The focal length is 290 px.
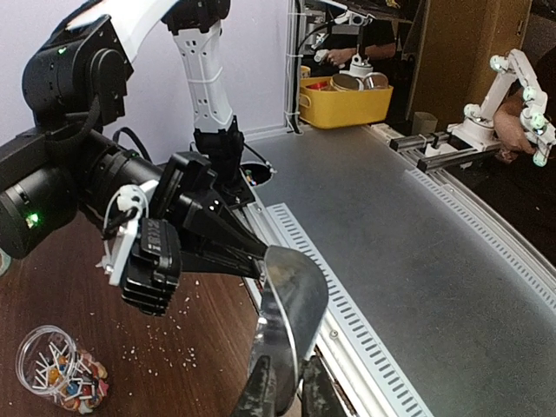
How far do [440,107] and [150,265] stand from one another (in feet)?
9.63

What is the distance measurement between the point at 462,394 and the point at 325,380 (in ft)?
1.18

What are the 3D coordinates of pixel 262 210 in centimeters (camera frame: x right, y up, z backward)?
(-4.4, 1.3, -54.9)

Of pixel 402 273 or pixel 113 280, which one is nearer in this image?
pixel 113 280

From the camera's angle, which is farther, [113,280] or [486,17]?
[486,17]

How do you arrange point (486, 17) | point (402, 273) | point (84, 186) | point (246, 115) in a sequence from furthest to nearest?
point (486, 17) → point (246, 115) → point (402, 273) → point (84, 186)

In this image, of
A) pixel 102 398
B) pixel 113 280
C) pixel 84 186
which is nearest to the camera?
pixel 113 280

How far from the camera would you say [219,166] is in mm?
560

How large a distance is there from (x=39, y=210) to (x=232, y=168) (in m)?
0.45

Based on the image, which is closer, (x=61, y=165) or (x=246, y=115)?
(x=61, y=165)

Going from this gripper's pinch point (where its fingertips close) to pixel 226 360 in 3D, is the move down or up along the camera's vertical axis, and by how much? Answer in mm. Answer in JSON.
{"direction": "down", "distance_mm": 128}

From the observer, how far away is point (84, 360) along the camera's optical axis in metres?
0.26

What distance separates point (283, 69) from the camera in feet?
2.34

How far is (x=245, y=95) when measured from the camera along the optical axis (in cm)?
71.7

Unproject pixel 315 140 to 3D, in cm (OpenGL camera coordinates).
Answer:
(8.0, 20.8, -76.9)

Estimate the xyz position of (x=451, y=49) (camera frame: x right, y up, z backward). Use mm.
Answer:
(1457, 1477, -2009)

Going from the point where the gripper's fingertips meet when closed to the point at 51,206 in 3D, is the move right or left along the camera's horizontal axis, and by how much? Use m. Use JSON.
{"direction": "left", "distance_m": 0.150}

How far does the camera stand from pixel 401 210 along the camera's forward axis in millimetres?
561

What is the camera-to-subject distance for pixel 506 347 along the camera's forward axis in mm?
330

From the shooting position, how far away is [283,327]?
97 millimetres

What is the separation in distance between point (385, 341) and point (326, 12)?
2.470 feet

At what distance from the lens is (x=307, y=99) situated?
0.76 meters

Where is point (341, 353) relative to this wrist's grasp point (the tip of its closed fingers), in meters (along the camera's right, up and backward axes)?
(0.071, -0.122, -0.254)

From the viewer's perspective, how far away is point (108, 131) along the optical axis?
0.62 metres

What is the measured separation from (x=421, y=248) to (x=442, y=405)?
278 millimetres

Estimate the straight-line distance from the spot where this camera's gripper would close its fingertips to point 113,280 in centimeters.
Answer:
10.0

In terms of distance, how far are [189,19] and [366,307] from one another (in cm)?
47.8
